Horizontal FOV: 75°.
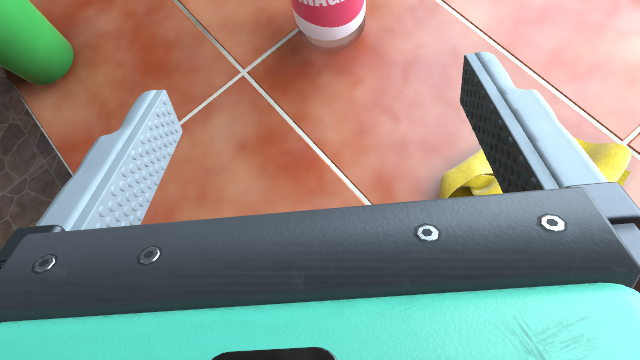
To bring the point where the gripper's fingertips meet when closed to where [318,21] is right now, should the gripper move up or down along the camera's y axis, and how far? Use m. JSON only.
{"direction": "up", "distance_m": 0.112}

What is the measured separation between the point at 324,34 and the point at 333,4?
41mm

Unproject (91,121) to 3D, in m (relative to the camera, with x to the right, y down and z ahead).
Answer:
(-0.239, -0.061, 0.439)

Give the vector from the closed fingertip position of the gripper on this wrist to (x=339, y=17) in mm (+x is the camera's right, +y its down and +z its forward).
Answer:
(20, -114, 216)

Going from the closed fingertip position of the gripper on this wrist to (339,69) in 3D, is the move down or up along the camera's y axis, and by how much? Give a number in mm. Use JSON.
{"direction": "up", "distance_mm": 79}

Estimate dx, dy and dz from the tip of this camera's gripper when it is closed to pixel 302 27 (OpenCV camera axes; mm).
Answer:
(-14, -115, 244)

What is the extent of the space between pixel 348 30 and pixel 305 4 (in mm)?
54

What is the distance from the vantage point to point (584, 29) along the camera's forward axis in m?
0.404

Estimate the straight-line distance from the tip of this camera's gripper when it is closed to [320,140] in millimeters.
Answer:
240

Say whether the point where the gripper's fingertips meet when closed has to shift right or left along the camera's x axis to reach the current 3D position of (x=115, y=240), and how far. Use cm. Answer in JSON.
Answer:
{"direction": "left", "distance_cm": 3.7}

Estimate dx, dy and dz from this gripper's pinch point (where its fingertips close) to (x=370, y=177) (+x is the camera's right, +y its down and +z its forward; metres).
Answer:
(0.049, 0.030, 0.223)

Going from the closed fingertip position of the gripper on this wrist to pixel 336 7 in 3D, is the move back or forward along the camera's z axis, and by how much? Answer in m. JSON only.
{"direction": "forward", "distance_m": 0.203}

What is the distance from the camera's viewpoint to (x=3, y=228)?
142.3 cm

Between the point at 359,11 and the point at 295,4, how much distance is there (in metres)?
0.060

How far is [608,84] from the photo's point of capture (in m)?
0.384

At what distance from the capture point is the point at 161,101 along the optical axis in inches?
6.13

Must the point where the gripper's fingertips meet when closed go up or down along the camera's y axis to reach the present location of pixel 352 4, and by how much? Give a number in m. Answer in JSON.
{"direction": "up", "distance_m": 0.123}

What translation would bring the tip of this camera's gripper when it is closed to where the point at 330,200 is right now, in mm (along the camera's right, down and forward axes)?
(12, 51, 221)

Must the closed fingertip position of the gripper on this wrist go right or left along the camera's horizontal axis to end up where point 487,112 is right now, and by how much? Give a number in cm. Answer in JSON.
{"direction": "right", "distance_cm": 5.4}

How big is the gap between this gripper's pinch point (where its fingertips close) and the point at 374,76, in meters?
0.269
